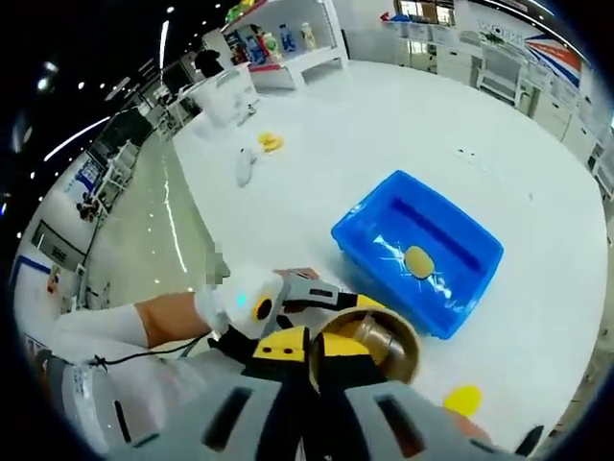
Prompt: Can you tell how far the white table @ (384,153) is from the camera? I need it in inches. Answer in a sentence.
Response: The depth of the white table @ (384,153) is 18.1 inches.

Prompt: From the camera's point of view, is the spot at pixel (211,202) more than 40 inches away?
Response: No

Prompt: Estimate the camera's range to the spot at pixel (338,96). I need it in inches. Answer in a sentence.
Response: Relative to the camera, the spot at pixel (338,96) sits at a depth of 26.8 inches.

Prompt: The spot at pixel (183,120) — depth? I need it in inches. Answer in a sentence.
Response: The camera depth at the spot at pixel (183,120) is 140.2 inches.

